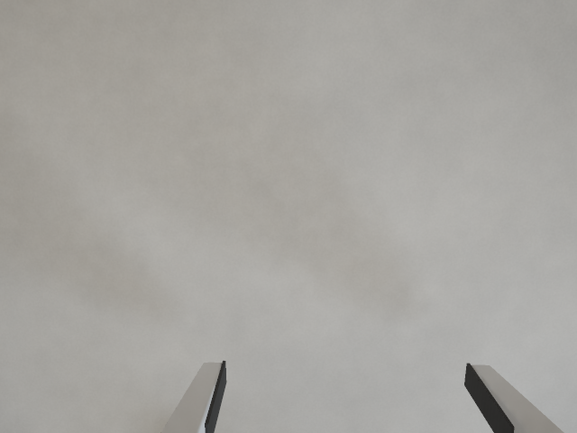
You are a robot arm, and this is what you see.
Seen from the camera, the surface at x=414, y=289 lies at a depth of 15.6 centimeters.
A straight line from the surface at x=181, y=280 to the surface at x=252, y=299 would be 2.7 centimeters long.
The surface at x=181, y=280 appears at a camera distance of 15.5 centimeters.
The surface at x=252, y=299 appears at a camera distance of 15.7 centimeters.
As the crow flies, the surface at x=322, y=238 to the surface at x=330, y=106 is 4.5 centimeters.
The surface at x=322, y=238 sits 15.1 centimeters from the camera.
